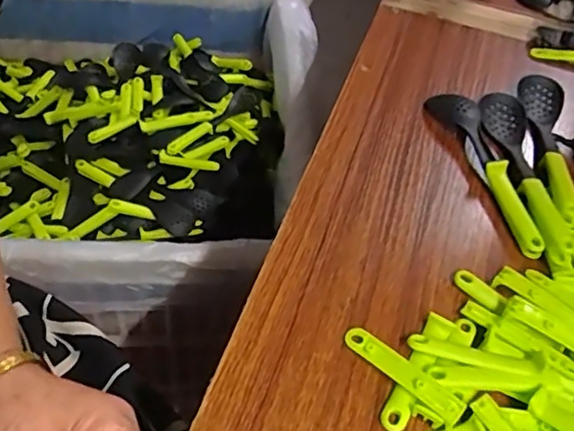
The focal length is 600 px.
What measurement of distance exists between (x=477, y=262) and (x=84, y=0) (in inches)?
37.42

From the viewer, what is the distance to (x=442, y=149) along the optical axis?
489 mm

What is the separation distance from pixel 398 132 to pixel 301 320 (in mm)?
200

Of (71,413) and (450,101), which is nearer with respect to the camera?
(71,413)

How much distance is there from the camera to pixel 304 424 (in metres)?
0.321

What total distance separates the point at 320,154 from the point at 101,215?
36.9 centimetres

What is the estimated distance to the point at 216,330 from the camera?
0.769 m

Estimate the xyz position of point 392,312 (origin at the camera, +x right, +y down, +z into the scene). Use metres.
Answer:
(0.066, 0.060, 0.373)

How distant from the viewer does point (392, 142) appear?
1.575ft

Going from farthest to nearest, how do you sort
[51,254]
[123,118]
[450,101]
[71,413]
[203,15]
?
[203,15] > [123,118] > [51,254] > [450,101] > [71,413]

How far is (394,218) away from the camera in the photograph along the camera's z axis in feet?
1.407

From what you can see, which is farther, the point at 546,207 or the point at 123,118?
the point at 123,118

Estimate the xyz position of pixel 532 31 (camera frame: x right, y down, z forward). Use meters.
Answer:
(0.251, -0.188, 0.615)

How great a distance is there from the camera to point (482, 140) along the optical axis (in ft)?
1.570

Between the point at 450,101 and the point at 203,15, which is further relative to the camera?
the point at 203,15

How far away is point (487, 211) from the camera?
17.61 inches

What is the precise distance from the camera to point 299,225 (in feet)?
1.354

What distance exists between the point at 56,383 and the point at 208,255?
31.2 centimetres

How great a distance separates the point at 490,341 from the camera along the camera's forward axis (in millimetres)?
359

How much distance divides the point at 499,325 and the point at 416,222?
9.6 cm

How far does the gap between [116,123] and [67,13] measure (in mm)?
438

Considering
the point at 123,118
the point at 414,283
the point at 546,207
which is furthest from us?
the point at 123,118

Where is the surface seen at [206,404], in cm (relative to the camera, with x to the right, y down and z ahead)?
(-4.3, 10.1, 32.2)
